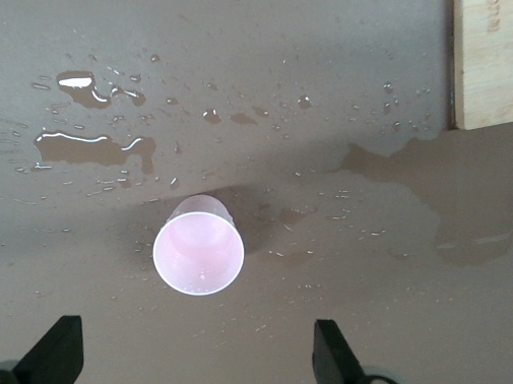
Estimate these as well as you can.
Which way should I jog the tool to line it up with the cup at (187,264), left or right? Should be left.
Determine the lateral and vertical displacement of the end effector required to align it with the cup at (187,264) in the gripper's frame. The gripper should go 0.025 m left and 0.026 m down.
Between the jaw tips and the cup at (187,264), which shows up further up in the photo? In the photo, the cup at (187,264) appears further up.
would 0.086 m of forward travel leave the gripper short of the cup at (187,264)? yes
